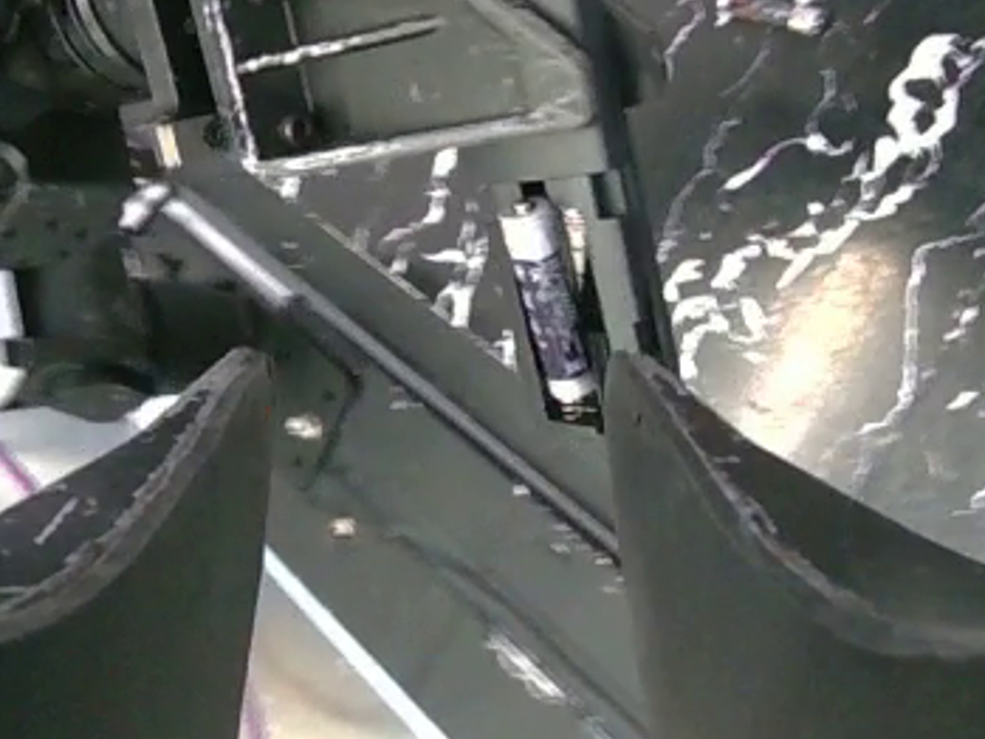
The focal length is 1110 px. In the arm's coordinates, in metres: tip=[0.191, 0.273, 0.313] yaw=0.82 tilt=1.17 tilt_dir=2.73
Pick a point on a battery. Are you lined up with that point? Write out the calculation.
Battery: at (532, 224)
Going straight down, the gripper lands at: (978, 412)
Gap right in the picture ≈ -0.024 m
Gap up in the picture ≈ 0.033 m
Picture right, in the arm's axes = (cos(yaw), sin(yaw)) = (cos(0.82), sin(0.82)) = (0.682, 0.731)
Picture up, in the arm's axes = (-sin(yaw), cos(yaw)) = (-0.731, 0.682)
Move = gap right × picture right + gap up × picture up = -0.024 × (0.682, 0.731) + 0.033 × (-0.731, 0.682) = (-0.040, 0.005) m
New position = tip + move = (0.191, 0.273) + (-0.040, 0.005) = (0.151, 0.278) m
Distance to move = √((-0.040)² + 0.005²) = 0.040 m
Lined up (within 0.02 m)? 0.040 ≥ 0.02, so no
